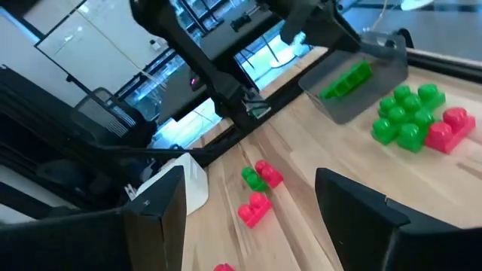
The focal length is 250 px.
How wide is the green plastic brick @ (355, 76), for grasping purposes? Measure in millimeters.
~38 mm
